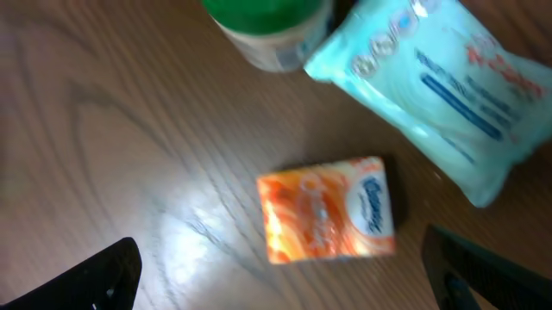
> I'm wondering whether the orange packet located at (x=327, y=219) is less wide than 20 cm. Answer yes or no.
yes
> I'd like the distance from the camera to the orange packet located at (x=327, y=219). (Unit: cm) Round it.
16
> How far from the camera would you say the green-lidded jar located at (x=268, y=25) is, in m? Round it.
0.12
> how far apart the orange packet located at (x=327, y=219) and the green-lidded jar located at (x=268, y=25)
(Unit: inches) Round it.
4
